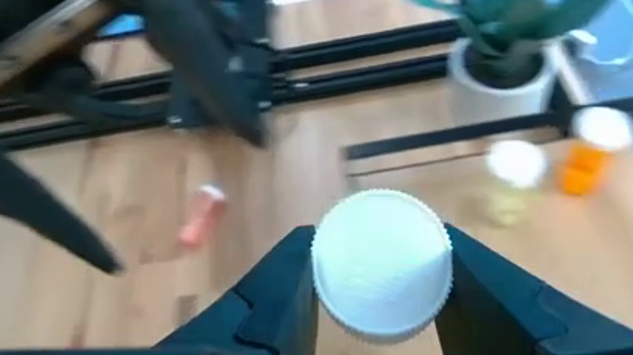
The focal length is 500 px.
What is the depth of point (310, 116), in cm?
57.5
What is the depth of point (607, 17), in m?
1.76
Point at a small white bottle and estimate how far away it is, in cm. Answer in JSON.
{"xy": [514, 159], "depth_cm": 27.0}
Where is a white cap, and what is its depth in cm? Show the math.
Location: (383, 249)
Edges: (381, 189), (381, 342)
Apparent size = 342 − 189 = 153 px
Real size ≈ 2.8 cm
Depth = focal length × real size ÷ apparent size = 500 × 2.8 ÷ 153 = 9.2 cm
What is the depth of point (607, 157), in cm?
28.2
